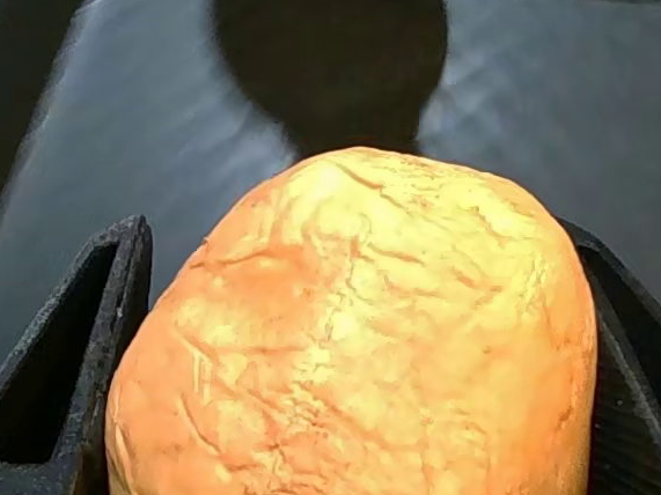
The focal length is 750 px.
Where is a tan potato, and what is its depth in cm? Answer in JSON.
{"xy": [350, 400], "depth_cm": 7.9}
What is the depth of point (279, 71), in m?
0.218
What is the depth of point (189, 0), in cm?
23.5
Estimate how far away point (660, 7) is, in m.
0.210
